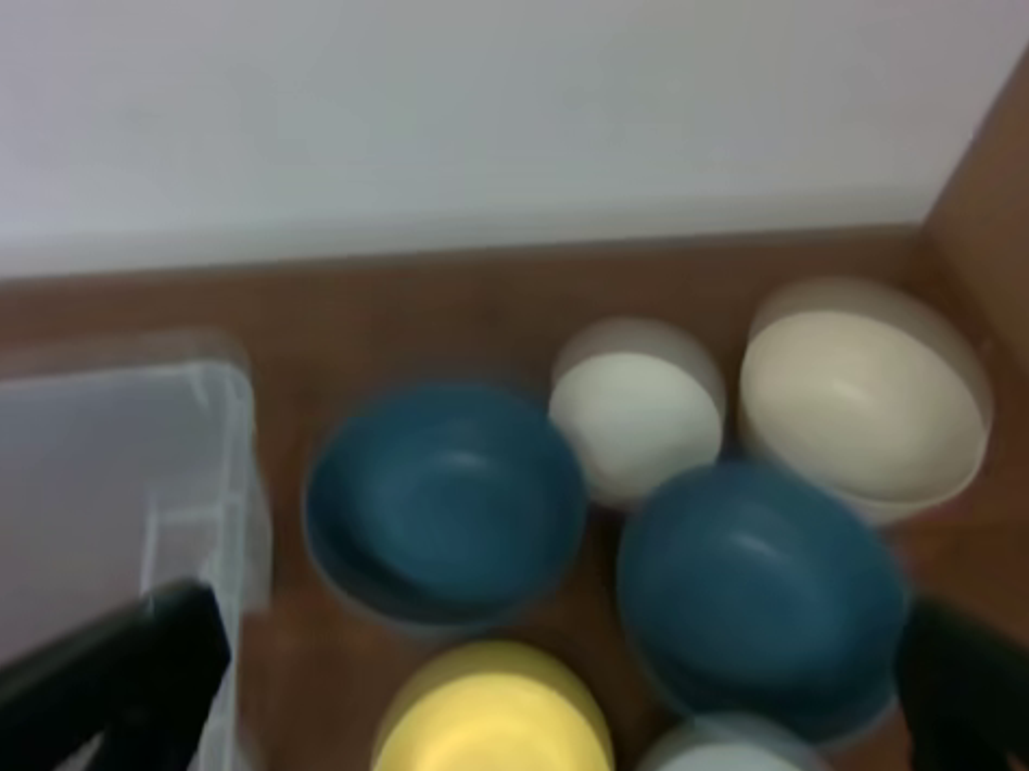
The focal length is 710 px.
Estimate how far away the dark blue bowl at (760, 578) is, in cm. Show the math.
True size ~ 14.3 cm
Edge pixels: (736, 710), (791, 475)
Size in pixels = sqrt((791 - 736)**2 + (710 - 475)**2) = 241 px
Distance from the camera = focal length * true size / size in pixels = 710 * 14.3 / 241 = 42.1 cm
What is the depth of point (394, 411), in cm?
45.1
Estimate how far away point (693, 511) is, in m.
0.457
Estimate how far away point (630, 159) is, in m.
0.583
